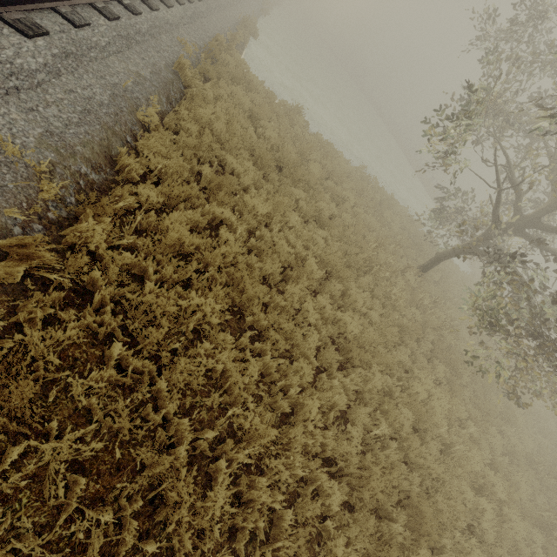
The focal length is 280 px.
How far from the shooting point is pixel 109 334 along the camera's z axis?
3539 mm

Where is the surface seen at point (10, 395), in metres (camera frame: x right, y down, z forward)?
(-2.36, 1.03, 2.45)

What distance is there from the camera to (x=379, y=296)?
28.5 feet

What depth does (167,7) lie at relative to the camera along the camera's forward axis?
30.0 ft

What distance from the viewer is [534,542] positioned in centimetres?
690

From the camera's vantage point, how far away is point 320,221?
350 inches

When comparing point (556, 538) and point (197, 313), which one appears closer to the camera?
point (197, 313)

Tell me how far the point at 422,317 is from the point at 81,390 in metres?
10.2

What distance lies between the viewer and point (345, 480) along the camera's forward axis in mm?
4336

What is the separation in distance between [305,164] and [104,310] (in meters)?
9.37

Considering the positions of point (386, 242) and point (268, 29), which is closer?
point (386, 242)

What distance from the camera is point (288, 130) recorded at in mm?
11594

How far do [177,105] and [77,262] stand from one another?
16.2 ft

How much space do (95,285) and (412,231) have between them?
15410 mm

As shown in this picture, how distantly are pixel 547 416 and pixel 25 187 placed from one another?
62.0 ft

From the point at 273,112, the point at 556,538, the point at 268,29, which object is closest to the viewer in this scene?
the point at 556,538

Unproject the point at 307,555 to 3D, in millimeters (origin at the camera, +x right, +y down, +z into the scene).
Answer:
(354, 3369, 3385)

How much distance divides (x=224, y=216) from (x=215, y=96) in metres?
4.94

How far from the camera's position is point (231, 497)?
10.2 ft

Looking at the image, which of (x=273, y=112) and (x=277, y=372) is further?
(x=273, y=112)

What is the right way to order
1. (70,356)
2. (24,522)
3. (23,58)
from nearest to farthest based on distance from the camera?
1. (24,522)
2. (70,356)
3. (23,58)

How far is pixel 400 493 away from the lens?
4.77 meters
